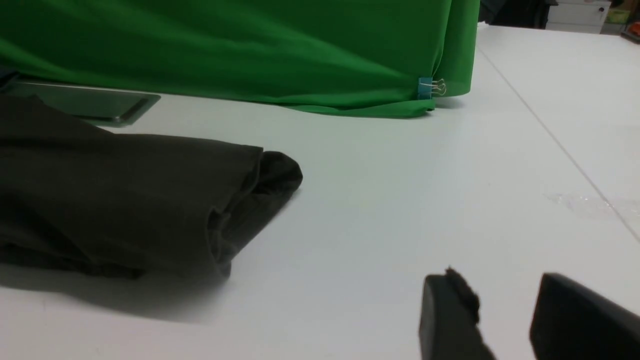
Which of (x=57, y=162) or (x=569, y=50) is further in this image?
(x=569, y=50)

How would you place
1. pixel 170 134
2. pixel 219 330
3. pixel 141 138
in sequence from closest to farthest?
pixel 219 330 → pixel 141 138 → pixel 170 134

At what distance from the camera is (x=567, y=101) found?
725mm

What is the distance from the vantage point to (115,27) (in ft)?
2.131

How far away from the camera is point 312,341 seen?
12.22 inches

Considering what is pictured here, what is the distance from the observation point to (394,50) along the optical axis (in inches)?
25.13

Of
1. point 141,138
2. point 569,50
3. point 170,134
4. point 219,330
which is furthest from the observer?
point 569,50

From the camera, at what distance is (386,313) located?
1.094ft

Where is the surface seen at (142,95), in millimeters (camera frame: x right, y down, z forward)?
(-271, -135, 663)

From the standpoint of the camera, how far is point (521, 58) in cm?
93.5

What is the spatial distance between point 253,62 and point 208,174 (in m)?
0.264

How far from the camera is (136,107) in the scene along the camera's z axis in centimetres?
62.7

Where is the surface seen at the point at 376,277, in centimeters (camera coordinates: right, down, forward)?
(3.8, 7.2, 36.5)

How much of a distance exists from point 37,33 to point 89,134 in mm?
306

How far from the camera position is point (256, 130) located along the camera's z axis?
0.594 meters

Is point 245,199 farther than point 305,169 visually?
No

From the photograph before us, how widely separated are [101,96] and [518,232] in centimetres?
57.7

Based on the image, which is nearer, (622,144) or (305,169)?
(305,169)

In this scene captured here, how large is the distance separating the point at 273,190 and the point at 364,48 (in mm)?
290

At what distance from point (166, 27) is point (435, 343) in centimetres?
66.7

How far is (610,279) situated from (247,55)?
51.8 cm

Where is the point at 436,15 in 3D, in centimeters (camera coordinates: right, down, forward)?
(14.4, -23.1, 60.8)

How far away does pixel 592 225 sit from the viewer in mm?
438
